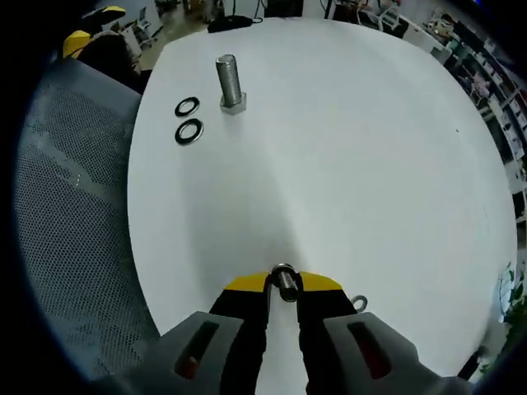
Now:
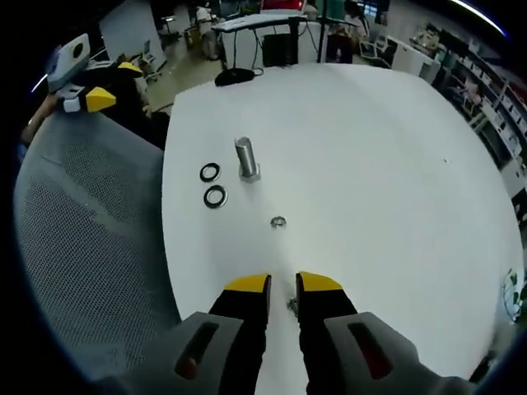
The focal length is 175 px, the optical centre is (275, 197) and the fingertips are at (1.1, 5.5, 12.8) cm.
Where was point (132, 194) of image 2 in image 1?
[107, 149]
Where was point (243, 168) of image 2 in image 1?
[225, 97]
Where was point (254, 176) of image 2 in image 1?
[238, 106]
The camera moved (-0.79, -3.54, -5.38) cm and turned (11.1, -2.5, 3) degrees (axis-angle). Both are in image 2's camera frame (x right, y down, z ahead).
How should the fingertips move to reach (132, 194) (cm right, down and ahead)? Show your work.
In image 1: (107, 149)
Lens distortion: too large to triangulate
Depth by eye ≈ 20.8 cm
Right of the camera ≈ -23.0 cm
Down from the camera ≈ -0.4 cm
From the fingertips = (right, down, depth) − fingertips = (-23.0, -0.4, 20.8) − (1.1, 5.5, 12.8) = (-24.1, -5.9, 8.0) cm
If I closed now, would that point be between the fingertips? no
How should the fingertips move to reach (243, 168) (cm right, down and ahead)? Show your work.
In image 1: (225, 97)
Lens distortion: too large to triangulate
Depth by eye ≈ 23.3 cm
Right of the camera ≈ -4.4 cm
Down from the camera ≈ -4.0 cm
From the fingertips = (right, down, depth) − fingertips = (-4.4, -4.0, 23.3) − (1.1, 5.5, 12.8) = (-5.5, -9.5, 10.5) cm
If I closed now, would that point be between the fingertips? no
